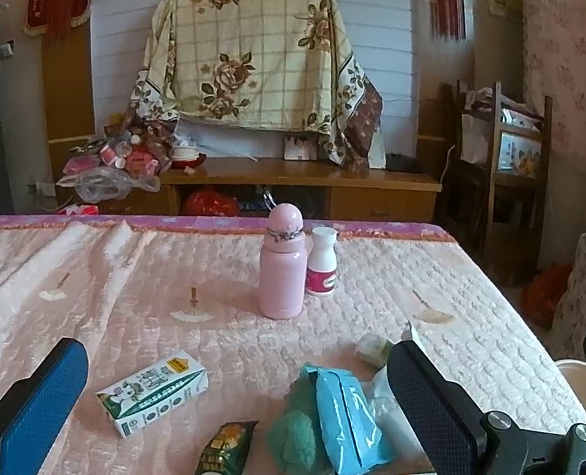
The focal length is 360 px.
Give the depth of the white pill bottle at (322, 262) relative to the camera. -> Approx. 574 millimeters.
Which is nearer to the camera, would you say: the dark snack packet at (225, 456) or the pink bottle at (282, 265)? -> The dark snack packet.
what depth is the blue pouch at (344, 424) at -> Approx. 291 millimeters.
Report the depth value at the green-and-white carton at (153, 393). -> Approx. 325 millimeters.
